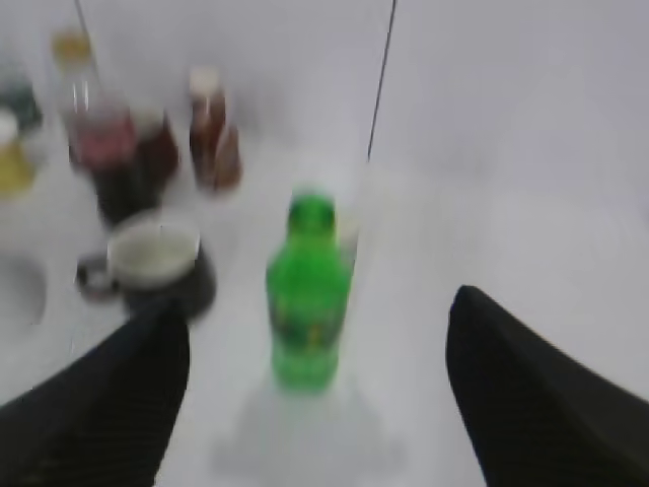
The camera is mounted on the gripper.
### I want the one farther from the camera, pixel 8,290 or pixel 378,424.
Pixel 8,290

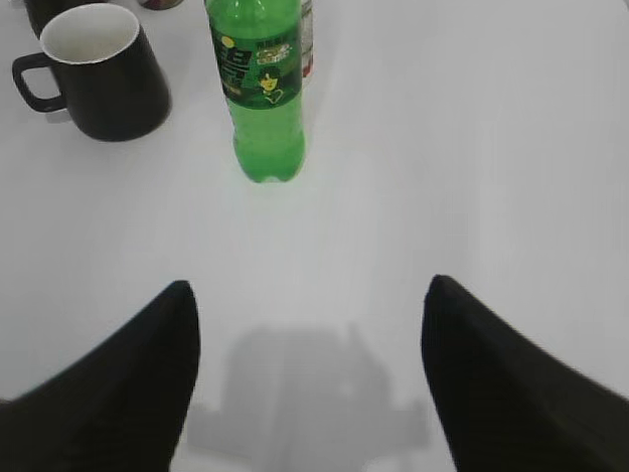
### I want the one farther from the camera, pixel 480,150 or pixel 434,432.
Pixel 480,150

